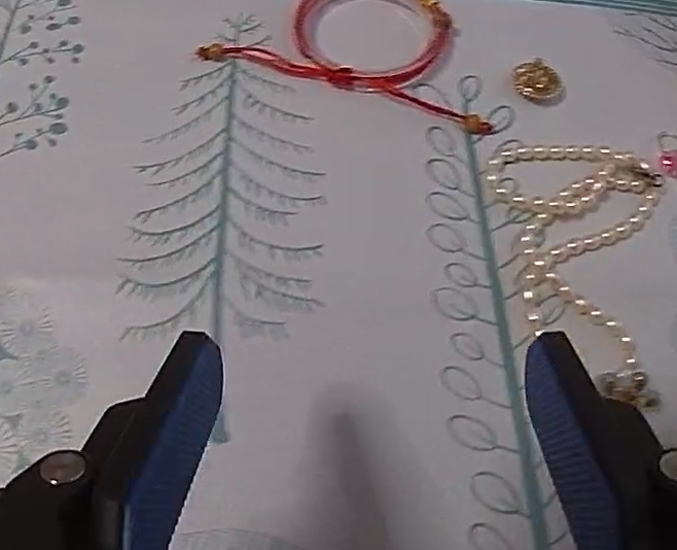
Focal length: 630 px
Query: Tell me how far into the scene the surface at <624, 371> sits, measured from the camera. No need to be exact.
Result: approximately 19 cm
Query: How far would I have to move to get from the surface at <144, 252> to the tree-print cloth at <208, 182> in a straight line? No need to be exact.
Result: approximately 3 cm
Query: farther from camera: the tree-print cloth at <208, 182> than the surface at <101, 378>?
Result: yes
Query: What's the camera's distance to the surface at <220, 295>? No need to be exact.
Result: approximately 19 cm
Query: distance from camera to the surface at <157, 207>? No need to be exact.
Result: approximately 20 cm
